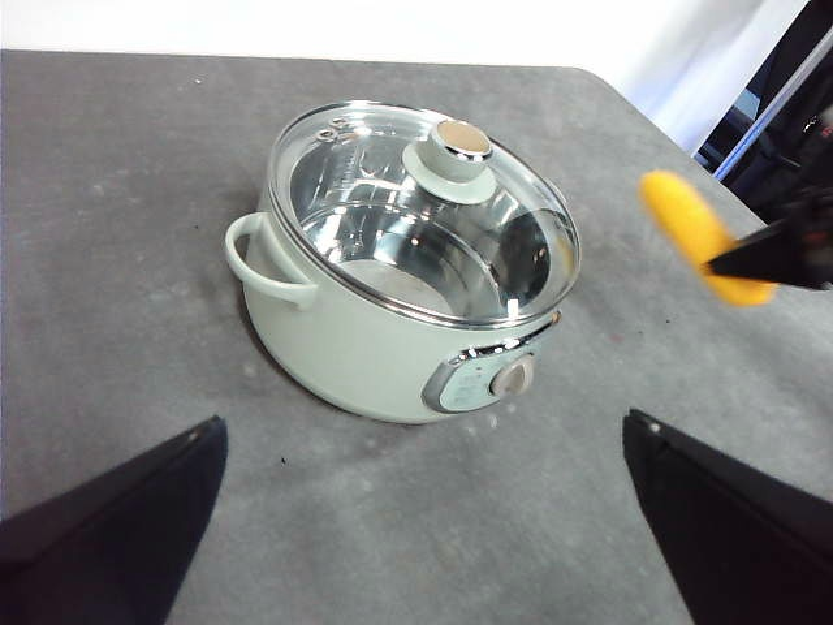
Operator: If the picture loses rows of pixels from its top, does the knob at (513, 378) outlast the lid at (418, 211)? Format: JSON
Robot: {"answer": "yes"}
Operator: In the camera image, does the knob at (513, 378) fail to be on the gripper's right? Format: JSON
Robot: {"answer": "no"}
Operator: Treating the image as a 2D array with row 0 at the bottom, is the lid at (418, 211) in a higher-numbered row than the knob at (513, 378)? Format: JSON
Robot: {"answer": "yes"}
